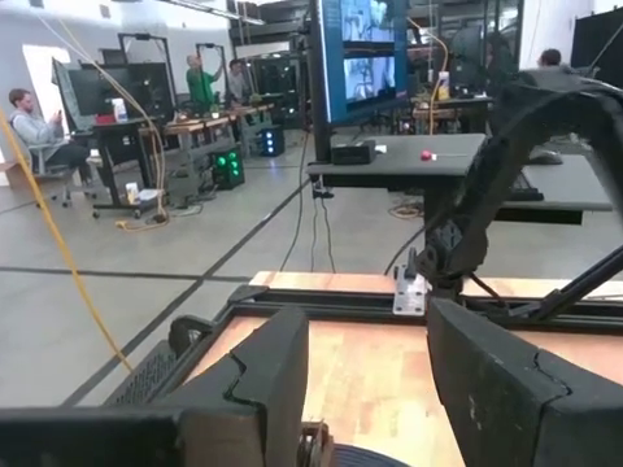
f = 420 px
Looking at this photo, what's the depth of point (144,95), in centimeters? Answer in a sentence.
The depth of point (144,95) is 438.2 centimeters.

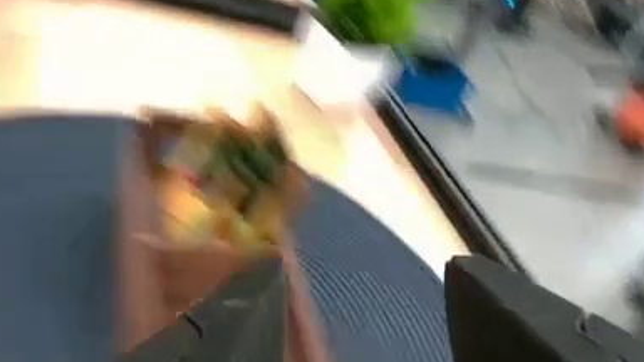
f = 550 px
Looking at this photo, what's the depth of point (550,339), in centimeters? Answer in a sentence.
The depth of point (550,339) is 6.9 centimeters.

